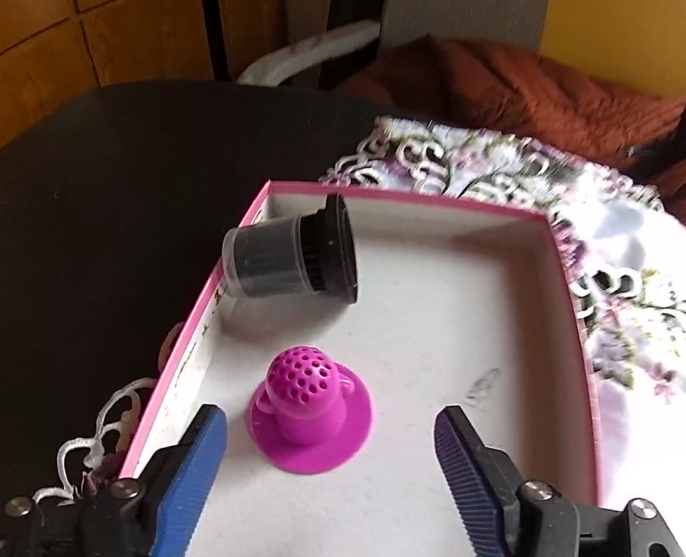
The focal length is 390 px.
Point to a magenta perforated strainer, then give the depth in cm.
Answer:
[309, 411], 14.0 cm

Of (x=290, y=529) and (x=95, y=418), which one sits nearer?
(x=290, y=529)

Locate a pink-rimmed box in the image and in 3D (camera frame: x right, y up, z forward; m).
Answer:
(574,301), at (0.118, -0.010, 0.175)

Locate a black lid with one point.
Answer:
(338,250)

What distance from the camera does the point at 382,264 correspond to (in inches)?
9.19

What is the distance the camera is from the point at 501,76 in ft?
1.769

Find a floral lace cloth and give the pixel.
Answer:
(669, 345)

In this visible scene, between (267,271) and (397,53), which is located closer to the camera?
(267,271)

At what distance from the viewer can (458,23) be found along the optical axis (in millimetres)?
703

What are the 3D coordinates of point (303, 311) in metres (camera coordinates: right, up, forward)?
(-0.022, -0.018, 0.212)

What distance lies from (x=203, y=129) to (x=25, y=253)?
225mm

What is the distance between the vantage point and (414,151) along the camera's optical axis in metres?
0.307

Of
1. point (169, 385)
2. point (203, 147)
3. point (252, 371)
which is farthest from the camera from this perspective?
point (203, 147)

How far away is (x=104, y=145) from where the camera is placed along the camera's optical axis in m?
0.391

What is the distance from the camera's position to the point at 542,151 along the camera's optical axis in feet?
1.006

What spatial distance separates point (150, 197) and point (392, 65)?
574mm

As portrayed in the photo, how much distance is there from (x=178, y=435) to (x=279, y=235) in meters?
0.108

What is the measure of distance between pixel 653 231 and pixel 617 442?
21.9 cm

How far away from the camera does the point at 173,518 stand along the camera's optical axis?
2.60 inches

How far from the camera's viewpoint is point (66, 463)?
0.148 m

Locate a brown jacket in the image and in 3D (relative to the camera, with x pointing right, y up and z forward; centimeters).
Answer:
[554, 105], at (33.3, 27.9, 50.9)

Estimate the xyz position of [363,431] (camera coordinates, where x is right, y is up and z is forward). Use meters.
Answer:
(0.009, -0.068, 0.164)
